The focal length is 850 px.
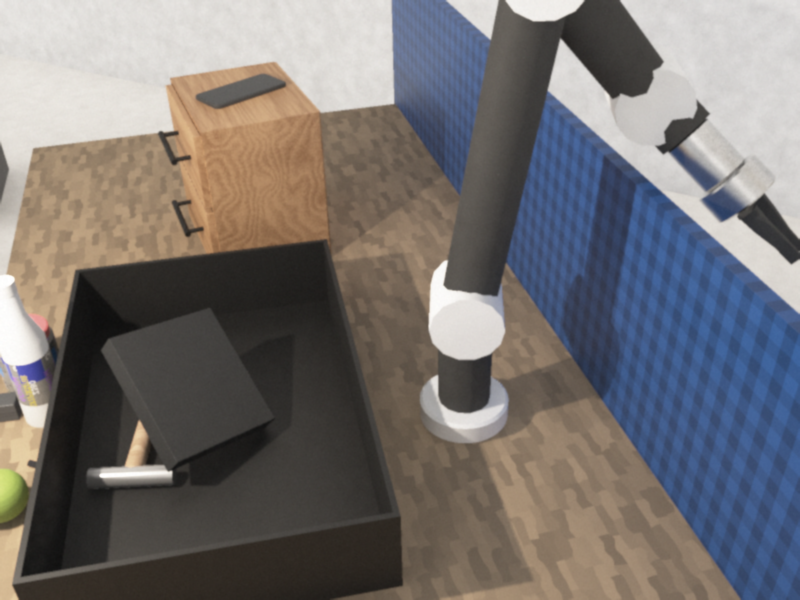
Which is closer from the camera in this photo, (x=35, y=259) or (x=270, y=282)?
(x=270, y=282)

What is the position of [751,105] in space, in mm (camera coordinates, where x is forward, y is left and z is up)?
(3052, -1264, 700)

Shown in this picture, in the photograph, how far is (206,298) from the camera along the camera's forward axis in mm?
1408

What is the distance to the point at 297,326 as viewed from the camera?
1398 millimetres

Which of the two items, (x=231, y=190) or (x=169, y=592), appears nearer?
(x=169, y=592)

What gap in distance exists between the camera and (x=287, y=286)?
1.427 meters

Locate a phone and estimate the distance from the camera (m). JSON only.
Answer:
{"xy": [240, 91], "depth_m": 1.472}

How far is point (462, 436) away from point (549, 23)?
55.8 cm

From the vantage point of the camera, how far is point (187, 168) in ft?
5.052

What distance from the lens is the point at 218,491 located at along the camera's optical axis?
1.106 meters

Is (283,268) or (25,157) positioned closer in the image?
(283,268)

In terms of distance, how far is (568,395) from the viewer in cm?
124.9

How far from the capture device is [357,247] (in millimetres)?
1605

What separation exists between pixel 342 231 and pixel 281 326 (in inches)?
12.70

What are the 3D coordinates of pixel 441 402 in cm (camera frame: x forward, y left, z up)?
(118.6, -5.8, -14.3)

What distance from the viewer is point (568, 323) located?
4.307ft

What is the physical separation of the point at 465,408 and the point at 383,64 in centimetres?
280.9

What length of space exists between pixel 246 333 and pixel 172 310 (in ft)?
0.439
